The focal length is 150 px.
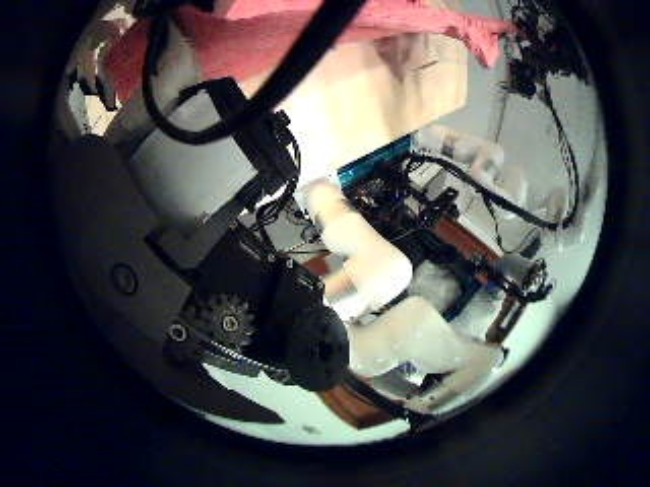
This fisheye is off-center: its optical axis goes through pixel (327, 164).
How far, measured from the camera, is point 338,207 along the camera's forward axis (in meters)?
0.30

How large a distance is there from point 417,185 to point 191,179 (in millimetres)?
1360

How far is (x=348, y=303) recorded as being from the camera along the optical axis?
175 millimetres

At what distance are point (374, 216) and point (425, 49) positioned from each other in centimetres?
72.2

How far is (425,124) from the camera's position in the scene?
466 millimetres

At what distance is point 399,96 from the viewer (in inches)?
14.28

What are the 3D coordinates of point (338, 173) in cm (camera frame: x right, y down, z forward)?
(3.1, 2.6, 44.3)

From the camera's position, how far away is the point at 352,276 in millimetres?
198

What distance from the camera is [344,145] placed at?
1.173 ft

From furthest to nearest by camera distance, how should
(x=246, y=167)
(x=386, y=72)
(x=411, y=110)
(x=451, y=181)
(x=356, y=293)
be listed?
(x=451, y=181)
(x=411, y=110)
(x=386, y=72)
(x=246, y=167)
(x=356, y=293)

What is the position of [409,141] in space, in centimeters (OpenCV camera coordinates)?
(30.3, -8.7, 52.5)

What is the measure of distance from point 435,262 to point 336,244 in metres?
0.57

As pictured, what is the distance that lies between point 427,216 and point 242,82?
1.475 feet

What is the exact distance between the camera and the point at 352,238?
0.24 m

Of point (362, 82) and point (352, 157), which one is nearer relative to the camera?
point (362, 82)

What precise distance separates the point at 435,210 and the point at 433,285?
1.520 feet

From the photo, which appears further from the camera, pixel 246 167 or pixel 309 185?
pixel 309 185

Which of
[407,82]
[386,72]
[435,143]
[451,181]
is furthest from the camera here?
[451,181]

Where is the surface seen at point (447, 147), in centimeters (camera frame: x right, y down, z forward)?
(39.0, -5.6, 41.6)

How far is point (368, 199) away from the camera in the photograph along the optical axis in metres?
0.67

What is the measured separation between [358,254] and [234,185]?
267 mm

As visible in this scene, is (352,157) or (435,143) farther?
(435,143)

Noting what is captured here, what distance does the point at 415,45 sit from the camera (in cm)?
30.9
